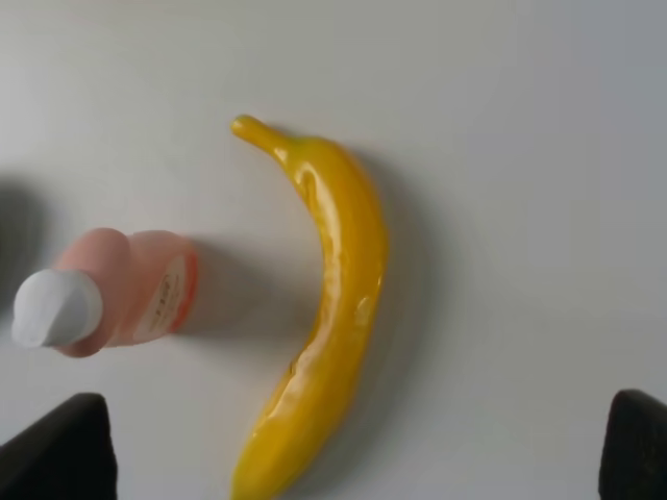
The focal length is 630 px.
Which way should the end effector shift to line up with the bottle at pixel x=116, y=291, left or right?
left

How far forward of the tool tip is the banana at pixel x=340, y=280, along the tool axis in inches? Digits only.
7.1

